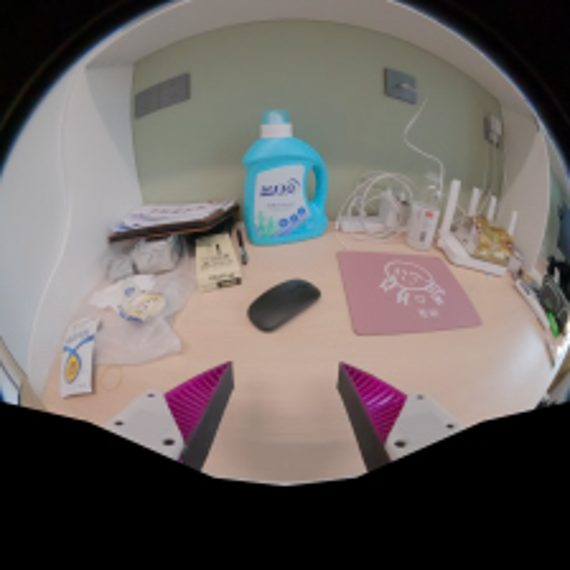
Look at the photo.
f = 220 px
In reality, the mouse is 0.047 m wide.
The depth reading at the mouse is 0.298 m.
